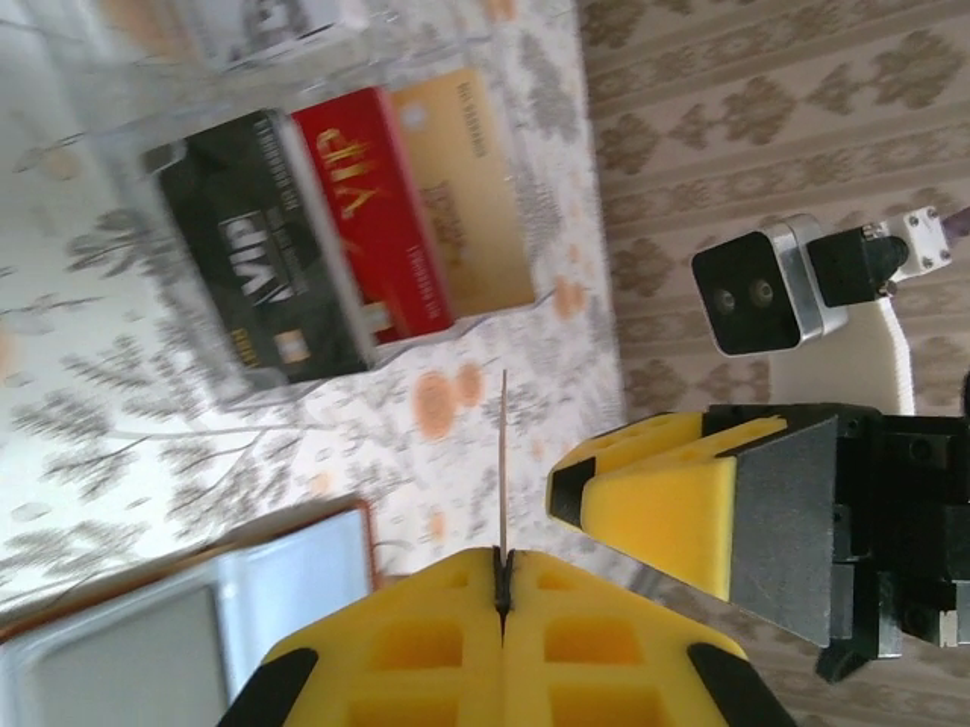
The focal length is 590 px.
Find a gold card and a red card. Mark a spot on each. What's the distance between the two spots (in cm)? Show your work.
Gold card: pixel (463, 190), depth ≈ 21.9 cm
Red card: pixel (372, 211), depth ≈ 20.5 cm
Gap in the image plane ≈ 3.3 cm
Depth gap = 21.9 − 20.5 = 1.4 cm
Straight-line distance = √(gap in the image plane² + depth gap²) = √(3.3² + 1.4²) = 3.6 cm
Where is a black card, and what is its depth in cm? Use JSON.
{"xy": [256, 250], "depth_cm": 19.7}
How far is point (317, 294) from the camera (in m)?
0.20
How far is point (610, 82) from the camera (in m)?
0.67
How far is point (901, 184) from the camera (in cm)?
55.0
